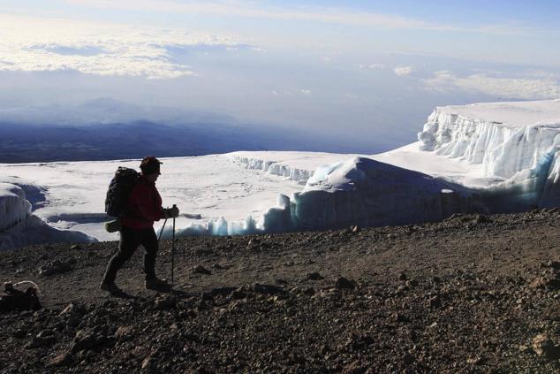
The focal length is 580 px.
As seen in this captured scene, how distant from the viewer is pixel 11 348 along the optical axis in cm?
486

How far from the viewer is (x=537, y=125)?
1641 cm

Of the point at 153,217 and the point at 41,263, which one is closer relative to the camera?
the point at 153,217

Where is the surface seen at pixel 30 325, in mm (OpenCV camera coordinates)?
(-2312, 1285, 5332)

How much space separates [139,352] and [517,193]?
1155 cm

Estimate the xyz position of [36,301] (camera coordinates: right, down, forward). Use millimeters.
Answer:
(-2509, 1184, 5934)

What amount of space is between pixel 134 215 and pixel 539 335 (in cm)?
404

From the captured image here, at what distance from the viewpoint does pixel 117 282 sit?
6.95 metres

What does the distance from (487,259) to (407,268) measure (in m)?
0.98

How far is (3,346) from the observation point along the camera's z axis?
16.1ft

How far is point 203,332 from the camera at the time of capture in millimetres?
4664

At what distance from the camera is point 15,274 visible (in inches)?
307

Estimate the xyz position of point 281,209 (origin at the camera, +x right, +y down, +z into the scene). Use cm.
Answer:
(3, 51, 1283)

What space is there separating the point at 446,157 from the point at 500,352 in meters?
20.0

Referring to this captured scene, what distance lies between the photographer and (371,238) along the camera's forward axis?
27.8ft

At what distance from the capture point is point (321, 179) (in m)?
13.6

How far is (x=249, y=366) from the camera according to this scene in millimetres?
4066

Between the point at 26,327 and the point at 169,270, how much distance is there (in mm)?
2362

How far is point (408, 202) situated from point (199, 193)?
31.1ft

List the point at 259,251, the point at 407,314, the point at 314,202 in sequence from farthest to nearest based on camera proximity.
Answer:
the point at 314,202, the point at 259,251, the point at 407,314

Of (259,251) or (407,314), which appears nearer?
(407,314)

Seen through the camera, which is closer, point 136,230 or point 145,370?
point 145,370

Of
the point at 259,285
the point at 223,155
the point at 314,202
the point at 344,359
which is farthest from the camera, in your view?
the point at 223,155
